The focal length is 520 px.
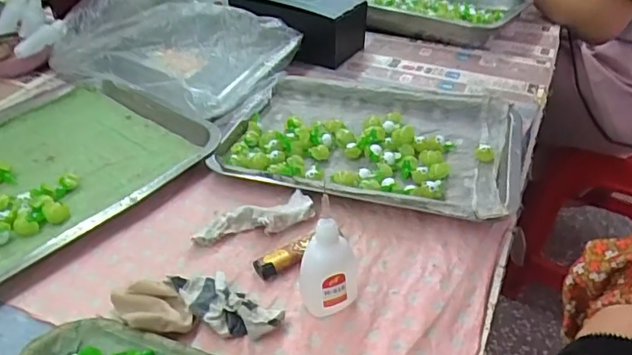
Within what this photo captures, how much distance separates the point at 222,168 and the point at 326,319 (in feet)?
0.636

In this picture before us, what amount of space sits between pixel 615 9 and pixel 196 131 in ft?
2.519

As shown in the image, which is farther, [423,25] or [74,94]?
[423,25]

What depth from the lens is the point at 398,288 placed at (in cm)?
41.9

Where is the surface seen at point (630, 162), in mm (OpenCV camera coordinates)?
(606, -28, 997)

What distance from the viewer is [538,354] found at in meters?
1.165

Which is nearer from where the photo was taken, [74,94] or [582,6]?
[74,94]

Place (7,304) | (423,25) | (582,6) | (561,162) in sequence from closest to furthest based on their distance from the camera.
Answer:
(7,304)
(423,25)
(582,6)
(561,162)

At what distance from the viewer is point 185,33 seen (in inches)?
27.10

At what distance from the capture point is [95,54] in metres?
0.670

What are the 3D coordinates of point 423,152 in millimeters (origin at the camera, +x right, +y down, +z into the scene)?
(112, -26, 538)

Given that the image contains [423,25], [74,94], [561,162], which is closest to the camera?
[74,94]

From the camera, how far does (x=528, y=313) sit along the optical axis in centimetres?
125.4

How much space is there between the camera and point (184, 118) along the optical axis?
1.903 ft

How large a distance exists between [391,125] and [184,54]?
0.307 metres

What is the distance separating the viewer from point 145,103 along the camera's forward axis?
0.618 metres

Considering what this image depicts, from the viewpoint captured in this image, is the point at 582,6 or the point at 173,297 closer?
the point at 173,297

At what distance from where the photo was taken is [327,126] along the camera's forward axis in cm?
56.5

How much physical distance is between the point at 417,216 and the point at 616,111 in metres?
0.683

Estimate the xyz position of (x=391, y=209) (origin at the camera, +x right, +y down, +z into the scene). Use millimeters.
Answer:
(71, 30, 486)

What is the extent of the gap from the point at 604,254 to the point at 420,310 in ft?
0.471

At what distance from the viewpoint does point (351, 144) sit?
539 millimetres

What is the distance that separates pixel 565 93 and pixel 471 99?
0.464 m
